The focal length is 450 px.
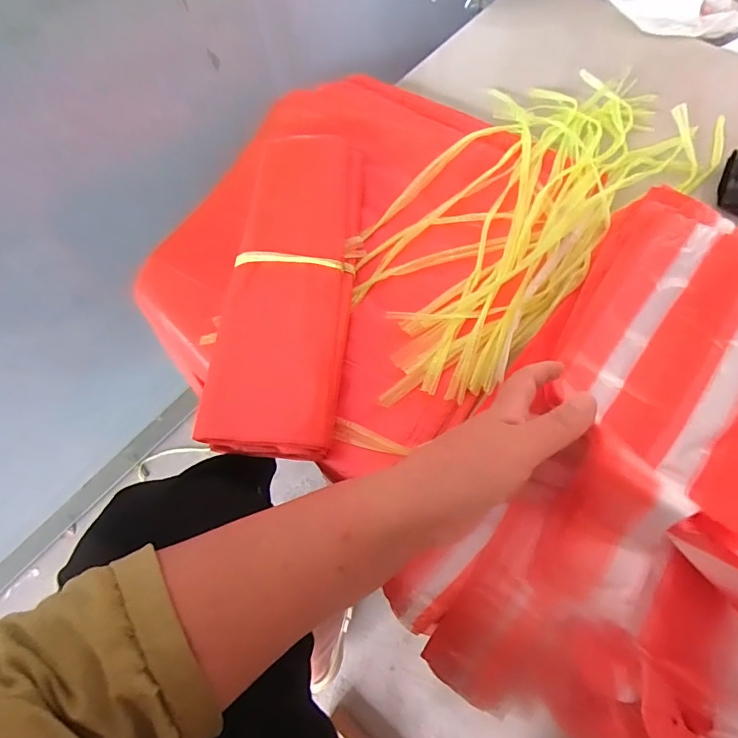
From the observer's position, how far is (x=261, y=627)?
0.253 meters

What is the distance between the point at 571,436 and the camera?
25.6 centimetres

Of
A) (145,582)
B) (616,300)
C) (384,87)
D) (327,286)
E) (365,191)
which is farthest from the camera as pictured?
(384,87)

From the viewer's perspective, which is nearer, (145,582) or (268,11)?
(145,582)

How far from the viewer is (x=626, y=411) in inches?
14.47

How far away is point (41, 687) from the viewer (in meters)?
0.217

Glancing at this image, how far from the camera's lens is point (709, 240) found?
15.19 inches

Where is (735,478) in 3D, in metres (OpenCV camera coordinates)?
(0.291, 0.087, 0.358)

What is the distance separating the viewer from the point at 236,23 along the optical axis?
0.525 m

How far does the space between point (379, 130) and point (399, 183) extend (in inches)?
3.08

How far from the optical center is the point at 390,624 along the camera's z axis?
76.3 centimetres

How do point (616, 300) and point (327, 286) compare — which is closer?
point (616, 300)

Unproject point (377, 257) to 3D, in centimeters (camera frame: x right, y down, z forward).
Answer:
(1.0, -12.6, 50.8)

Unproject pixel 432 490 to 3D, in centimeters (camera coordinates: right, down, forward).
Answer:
(3.5, 6.7, 24.7)

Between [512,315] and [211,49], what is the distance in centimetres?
46.0

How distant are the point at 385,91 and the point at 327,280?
32.7 centimetres

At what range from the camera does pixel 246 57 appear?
558 mm

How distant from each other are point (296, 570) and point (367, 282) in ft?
1.072

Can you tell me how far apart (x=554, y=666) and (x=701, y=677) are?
0.093m

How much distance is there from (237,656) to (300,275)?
1.055ft

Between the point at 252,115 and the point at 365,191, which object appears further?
the point at 252,115

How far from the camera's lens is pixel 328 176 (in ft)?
1.632

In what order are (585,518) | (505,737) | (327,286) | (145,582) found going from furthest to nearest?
(505,737) → (327,286) → (585,518) → (145,582)
